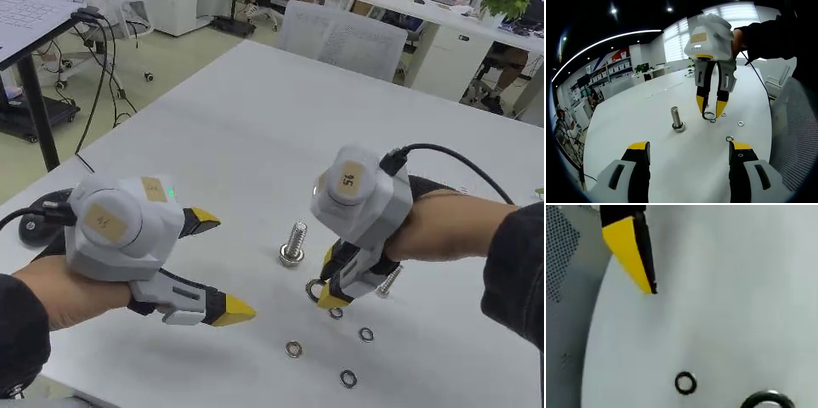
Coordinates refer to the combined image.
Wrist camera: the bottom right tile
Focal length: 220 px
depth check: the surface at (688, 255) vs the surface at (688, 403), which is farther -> surface at (688, 255)
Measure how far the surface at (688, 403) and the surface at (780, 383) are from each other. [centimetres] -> 7
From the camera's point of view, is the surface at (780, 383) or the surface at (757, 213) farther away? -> surface at (757, 213)
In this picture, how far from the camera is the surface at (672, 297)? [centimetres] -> 19
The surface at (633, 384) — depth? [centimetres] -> 18
